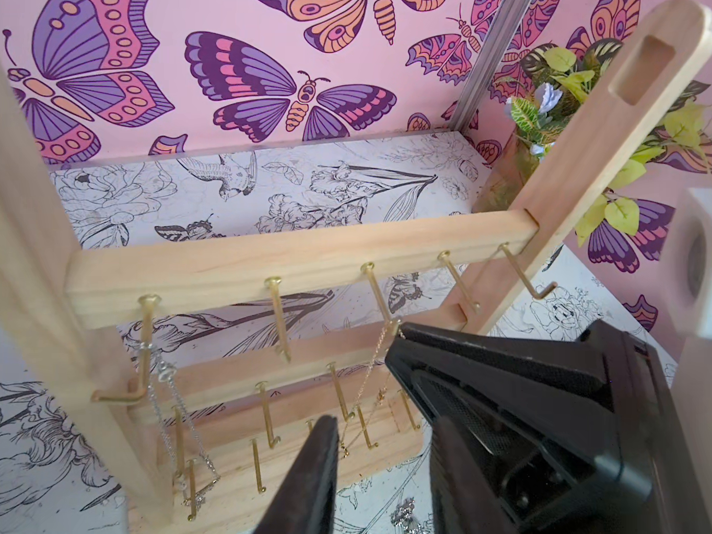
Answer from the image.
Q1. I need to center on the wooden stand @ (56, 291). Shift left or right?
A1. Left.

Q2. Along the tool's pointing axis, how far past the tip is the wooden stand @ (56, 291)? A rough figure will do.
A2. 2 cm.

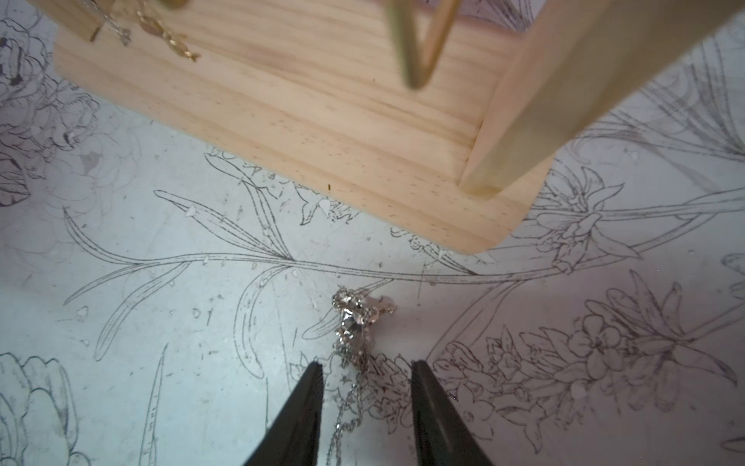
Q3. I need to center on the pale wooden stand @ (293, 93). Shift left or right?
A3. Left.

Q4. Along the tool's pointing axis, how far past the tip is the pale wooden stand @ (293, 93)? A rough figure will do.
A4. 8 cm.

